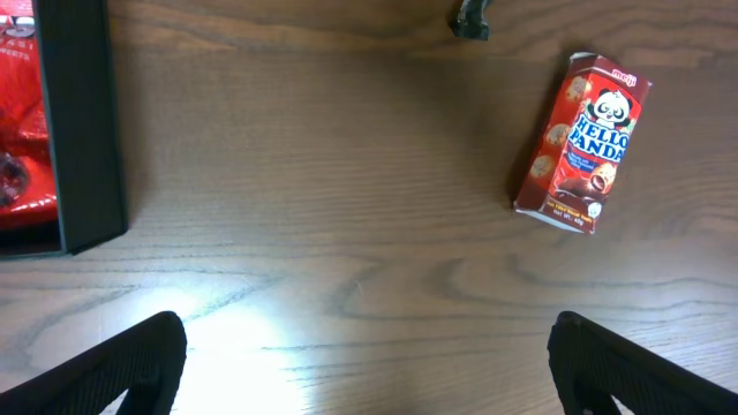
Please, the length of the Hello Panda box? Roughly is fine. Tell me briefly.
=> I'd guess 14 centimetres.
